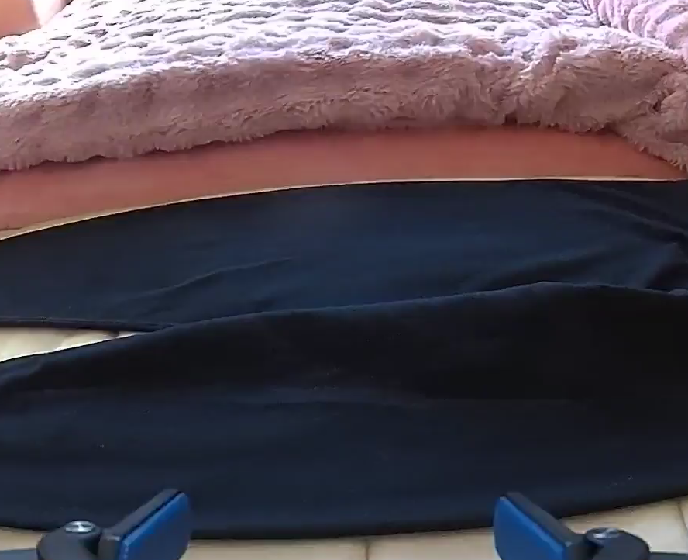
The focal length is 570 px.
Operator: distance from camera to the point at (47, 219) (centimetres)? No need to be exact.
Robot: 62 centimetres or so.
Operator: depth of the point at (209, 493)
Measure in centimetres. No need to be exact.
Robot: It's roughly 32 centimetres from the lens.
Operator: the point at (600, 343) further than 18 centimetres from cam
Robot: Yes.
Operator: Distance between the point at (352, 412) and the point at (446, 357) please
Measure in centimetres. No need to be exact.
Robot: Looks like 7 centimetres.
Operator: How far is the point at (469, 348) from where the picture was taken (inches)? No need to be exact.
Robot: 15 inches, roughly.
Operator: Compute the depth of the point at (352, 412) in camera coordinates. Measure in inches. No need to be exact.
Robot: Roughly 14 inches.
